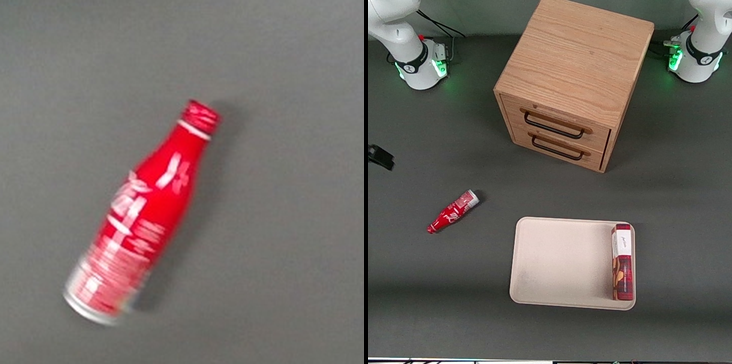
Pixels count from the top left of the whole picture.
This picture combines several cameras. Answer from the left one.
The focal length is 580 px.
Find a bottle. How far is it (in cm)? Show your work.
Position in the image: (141, 216)
Opposite edges: (85, 318), (206, 107)
Apparent size = √((206 − 85)² + (318 − 107)²) = 243 px
Physical size ≈ 18.8 cm
Depth = focal length × physical size ÷ apparent size = 580 × 18.8 ÷ 243 = 44.9 cm
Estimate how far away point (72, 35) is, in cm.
45.4
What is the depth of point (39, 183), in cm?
47.4
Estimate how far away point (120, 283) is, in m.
0.440
